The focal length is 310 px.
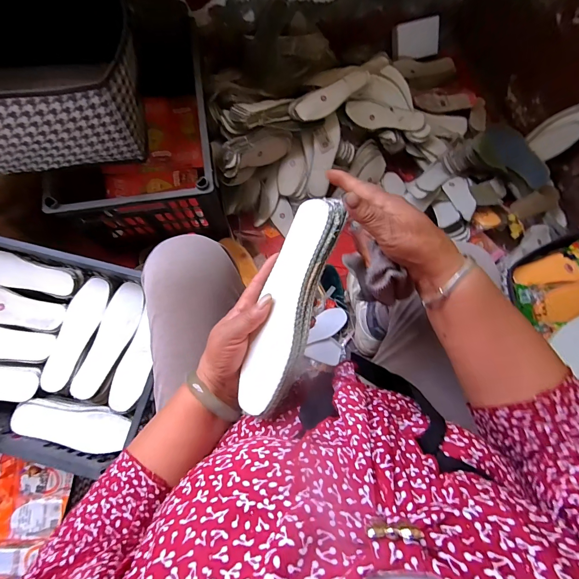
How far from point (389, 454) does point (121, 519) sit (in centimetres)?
24.0

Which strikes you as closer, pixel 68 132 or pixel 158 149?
pixel 68 132

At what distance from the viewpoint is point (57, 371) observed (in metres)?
0.594

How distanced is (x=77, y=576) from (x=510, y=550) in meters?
0.285

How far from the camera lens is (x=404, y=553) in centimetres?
16.3

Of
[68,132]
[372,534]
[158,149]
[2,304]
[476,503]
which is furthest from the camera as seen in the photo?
[158,149]

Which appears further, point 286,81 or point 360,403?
point 286,81

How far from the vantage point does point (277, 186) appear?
2.938 ft

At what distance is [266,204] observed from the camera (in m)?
0.897

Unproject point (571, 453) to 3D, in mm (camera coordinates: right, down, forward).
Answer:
(227, 132, 251)

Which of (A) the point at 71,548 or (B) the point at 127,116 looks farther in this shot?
(B) the point at 127,116

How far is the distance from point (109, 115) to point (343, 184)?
47.2 centimetres

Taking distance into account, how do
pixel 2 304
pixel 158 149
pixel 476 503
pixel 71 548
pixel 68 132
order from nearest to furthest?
pixel 476 503
pixel 71 548
pixel 68 132
pixel 2 304
pixel 158 149

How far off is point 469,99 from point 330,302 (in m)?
0.788

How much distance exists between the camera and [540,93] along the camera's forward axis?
944 millimetres

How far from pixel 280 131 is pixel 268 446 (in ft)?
2.662

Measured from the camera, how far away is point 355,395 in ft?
0.940

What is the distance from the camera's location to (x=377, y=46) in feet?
3.524

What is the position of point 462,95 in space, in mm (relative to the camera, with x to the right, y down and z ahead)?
(541, -607, 980)

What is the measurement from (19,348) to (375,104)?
3.402 ft

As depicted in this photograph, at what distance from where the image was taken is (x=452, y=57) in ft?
3.650

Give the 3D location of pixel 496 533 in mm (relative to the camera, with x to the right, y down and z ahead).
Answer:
(115, 135, 173)

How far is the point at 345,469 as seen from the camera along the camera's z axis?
0.223m
